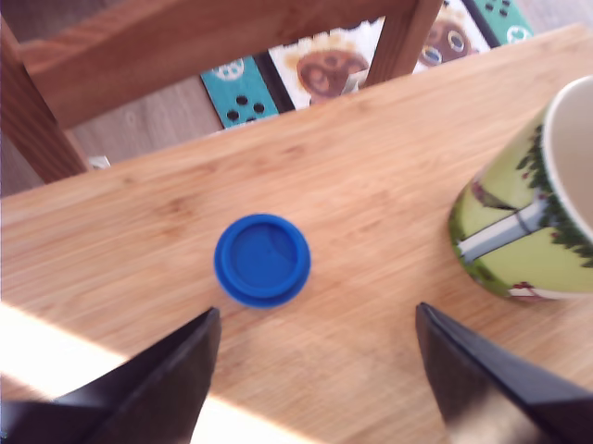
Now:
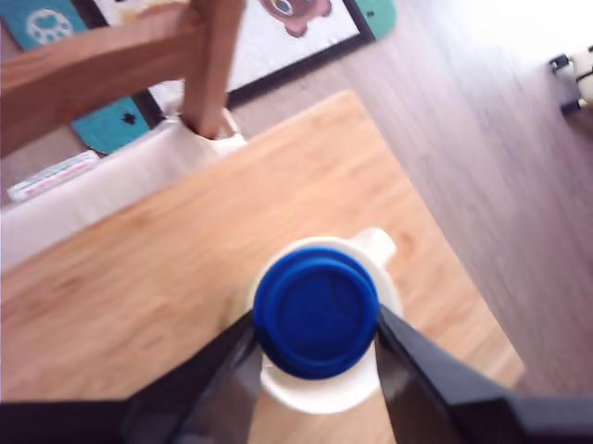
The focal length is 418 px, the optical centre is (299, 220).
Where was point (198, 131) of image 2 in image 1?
hidden
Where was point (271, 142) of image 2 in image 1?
[496, 58]
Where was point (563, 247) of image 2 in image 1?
out of view
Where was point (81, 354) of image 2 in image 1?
[295, 221]
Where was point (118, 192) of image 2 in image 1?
hidden
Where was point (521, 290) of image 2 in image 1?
out of view
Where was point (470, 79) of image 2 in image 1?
out of view
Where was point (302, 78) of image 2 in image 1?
hidden
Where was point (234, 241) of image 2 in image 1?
[457, 146]
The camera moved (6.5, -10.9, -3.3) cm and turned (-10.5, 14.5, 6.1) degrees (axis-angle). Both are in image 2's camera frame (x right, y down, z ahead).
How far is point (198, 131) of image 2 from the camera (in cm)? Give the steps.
Match in image 1: hidden, so can't triangulate
Depth ≈ 44.8 cm
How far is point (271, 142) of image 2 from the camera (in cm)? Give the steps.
Match in image 1: (496, 58)
Lens distortion: small
Corrected for the turn = (496, 58) rotated by (10.5, -14.5, -6.1) degrees = (368, -36)
Disparity in y = -36 - 142 = -178 px
Pixels from centre = -36 - 220 = -256 px
Depth = (focal length * move down - pixels from centre * move ahead) / disparity = (418 * (-10.9) - (-256) * (-3.3)) / (-178) = (-4556.2 - 844.8) / (-178) = -5401 / (-178) = 30.3 cm
